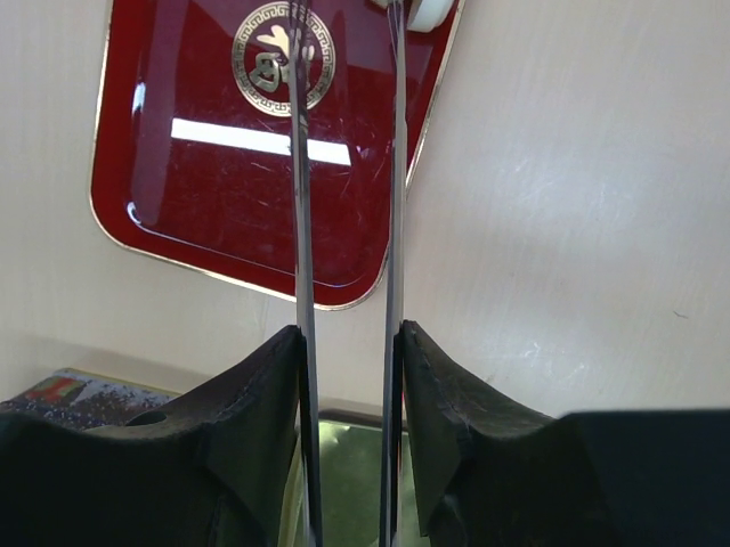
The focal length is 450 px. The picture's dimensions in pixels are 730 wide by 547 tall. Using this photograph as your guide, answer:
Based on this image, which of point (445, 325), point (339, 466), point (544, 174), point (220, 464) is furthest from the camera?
point (339, 466)

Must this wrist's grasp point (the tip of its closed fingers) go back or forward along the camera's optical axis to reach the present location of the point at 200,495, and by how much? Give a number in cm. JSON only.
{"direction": "back", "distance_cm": 9.1}

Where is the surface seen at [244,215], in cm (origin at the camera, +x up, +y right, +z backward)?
(3.5, -7.0, -25.6)

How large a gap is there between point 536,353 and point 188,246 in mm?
212

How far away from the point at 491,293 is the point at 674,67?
14.5 cm

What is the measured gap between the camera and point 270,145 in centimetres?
24.6

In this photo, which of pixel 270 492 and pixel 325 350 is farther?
pixel 325 350

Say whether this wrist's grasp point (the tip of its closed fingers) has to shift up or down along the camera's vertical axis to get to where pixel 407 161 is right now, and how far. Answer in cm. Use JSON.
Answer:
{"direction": "up", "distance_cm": 8.0}

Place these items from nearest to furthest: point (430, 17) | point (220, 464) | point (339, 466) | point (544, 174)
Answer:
point (220, 464), point (430, 17), point (544, 174), point (339, 466)

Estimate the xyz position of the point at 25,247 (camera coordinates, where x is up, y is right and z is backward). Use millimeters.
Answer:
(18, -209, -273)

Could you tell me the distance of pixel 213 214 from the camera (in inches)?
10.15

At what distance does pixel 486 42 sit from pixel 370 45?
0.059 meters

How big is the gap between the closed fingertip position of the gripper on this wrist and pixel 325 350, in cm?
12.9

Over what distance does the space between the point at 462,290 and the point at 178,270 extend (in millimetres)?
169

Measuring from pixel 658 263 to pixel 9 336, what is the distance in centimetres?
39.7

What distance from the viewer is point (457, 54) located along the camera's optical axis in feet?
0.749

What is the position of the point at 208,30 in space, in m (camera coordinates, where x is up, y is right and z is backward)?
(0.130, -0.084, -0.234)

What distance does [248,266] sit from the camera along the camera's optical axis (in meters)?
0.260

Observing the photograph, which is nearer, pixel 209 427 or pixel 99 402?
pixel 209 427

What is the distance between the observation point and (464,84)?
231 millimetres

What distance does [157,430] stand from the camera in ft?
0.212

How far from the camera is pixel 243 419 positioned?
0.078 meters

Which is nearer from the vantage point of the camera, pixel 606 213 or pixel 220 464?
pixel 220 464

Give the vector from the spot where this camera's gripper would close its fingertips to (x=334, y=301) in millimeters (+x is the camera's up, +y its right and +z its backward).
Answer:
(6, -13, -99)

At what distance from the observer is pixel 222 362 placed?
11.15 inches

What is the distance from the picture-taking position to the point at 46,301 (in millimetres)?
282

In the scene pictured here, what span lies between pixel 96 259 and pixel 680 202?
33.4cm
